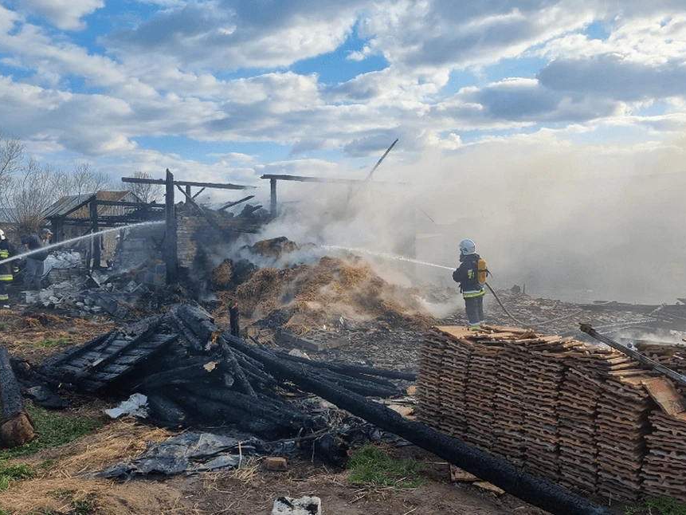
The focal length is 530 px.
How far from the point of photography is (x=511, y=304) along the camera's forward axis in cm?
1749

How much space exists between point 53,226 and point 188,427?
58.9 feet

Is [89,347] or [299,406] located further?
[89,347]

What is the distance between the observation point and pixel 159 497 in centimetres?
487

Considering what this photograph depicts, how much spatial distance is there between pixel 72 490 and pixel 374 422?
3.33 metres

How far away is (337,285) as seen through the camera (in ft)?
49.6

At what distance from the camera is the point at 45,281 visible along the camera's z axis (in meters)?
19.2

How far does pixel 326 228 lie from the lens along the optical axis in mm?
20211

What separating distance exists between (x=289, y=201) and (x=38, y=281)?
9.84 meters

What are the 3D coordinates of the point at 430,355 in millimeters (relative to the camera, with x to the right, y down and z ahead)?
(1064, 1187, 6419)

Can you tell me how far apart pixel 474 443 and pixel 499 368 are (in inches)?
38.2

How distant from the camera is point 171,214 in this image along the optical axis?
1788cm

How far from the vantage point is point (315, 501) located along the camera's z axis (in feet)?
15.0

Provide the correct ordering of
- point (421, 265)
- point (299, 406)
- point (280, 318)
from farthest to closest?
1. point (421, 265)
2. point (280, 318)
3. point (299, 406)

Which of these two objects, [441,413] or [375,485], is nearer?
[375,485]

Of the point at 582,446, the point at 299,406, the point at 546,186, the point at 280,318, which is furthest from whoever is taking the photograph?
the point at 546,186

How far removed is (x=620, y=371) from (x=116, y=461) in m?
5.20

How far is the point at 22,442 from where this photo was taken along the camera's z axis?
630 centimetres

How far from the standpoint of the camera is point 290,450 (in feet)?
19.9

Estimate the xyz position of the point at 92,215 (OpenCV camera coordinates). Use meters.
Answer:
(-9.86, -1.65, 20.62)

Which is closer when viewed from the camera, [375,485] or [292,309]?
[375,485]

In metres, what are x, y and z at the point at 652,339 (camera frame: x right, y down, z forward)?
(7.48, 1.97, 12.83)

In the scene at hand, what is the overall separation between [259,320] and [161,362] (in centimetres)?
571
